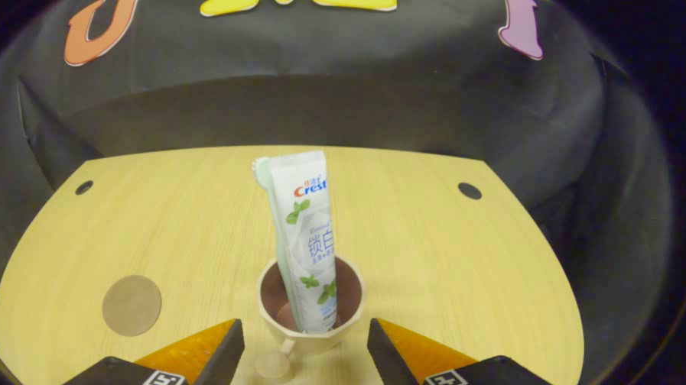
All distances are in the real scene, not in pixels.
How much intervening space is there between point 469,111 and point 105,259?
2.385 ft

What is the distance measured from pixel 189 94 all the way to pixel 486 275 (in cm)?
61.3

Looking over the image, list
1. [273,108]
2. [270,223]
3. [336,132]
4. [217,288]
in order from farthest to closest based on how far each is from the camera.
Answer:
[336,132], [273,108], [270,223], [217,288]

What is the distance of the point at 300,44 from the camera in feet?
1.180

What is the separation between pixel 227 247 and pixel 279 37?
406mm

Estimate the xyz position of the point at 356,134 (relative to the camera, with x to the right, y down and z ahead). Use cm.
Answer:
(2.9, -13.4, 49.1)

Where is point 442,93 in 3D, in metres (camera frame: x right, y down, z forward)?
(0.207, -0.230, 0.432)

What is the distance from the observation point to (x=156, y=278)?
0.217m

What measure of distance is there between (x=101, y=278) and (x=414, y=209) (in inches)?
19.23

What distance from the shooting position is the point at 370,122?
1.553 feet

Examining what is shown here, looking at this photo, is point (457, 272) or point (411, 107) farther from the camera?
point (411, 107)

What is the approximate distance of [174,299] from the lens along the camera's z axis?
0.665 ft

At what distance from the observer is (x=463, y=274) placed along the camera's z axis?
0.287 m

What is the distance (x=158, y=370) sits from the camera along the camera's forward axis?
48 mm

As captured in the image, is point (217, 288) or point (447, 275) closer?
point (217, 288)

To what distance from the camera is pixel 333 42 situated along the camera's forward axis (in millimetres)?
364

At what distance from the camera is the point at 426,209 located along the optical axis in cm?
38.5

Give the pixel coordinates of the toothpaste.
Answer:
(307, 241)
